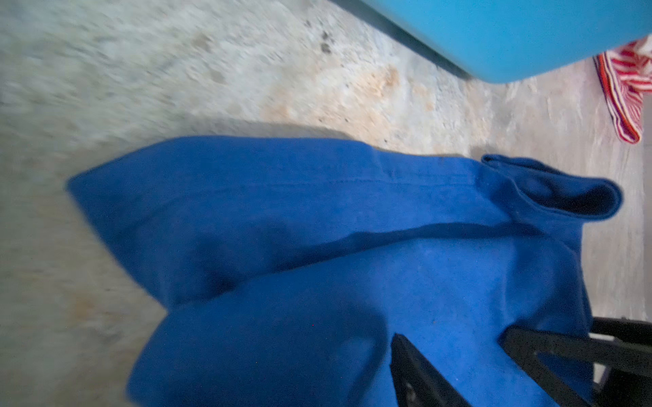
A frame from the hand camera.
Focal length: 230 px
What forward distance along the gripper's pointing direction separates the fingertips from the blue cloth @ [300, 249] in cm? 2.2
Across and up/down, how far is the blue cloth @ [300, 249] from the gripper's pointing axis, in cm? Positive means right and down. [-0.7, -2.9]
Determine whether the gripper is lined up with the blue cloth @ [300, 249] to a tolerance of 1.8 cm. No.
